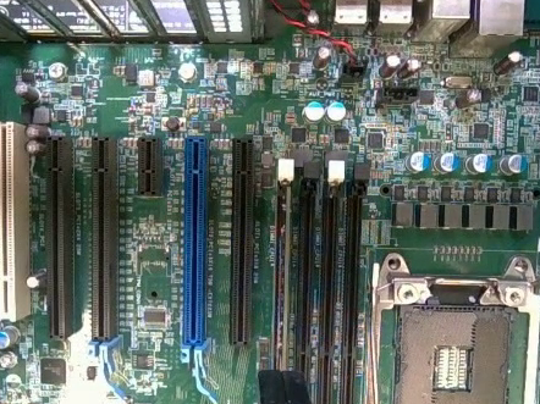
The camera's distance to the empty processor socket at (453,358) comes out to 21.4 centimetres.
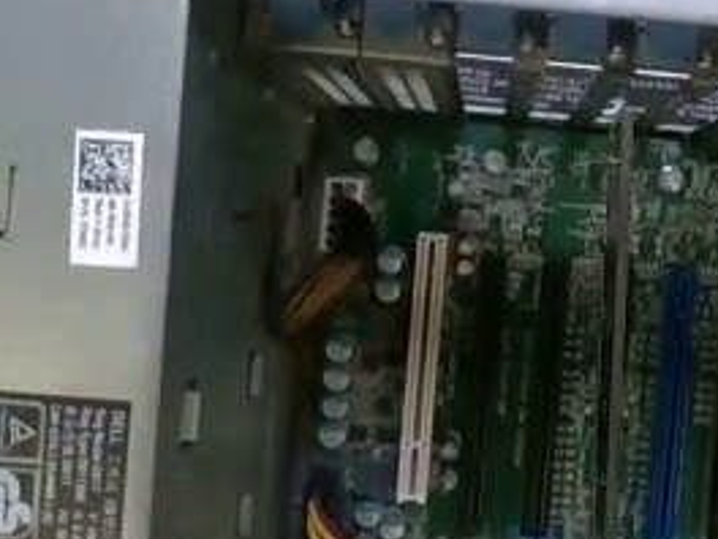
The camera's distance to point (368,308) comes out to 35.5 centimetres.
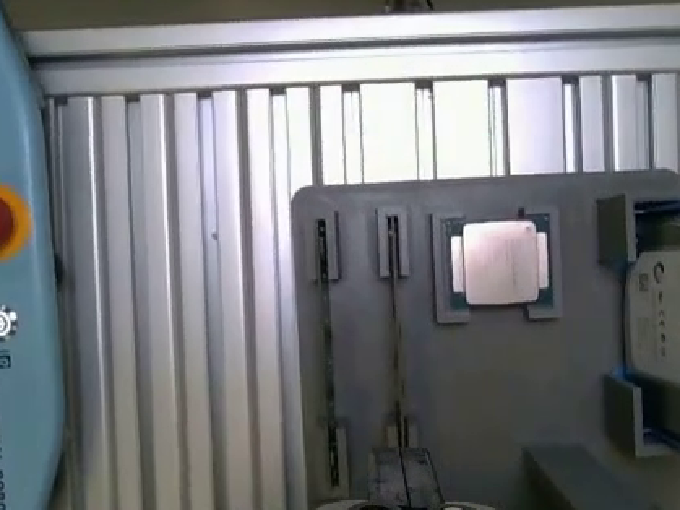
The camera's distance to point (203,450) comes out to 35.1 centimetres.
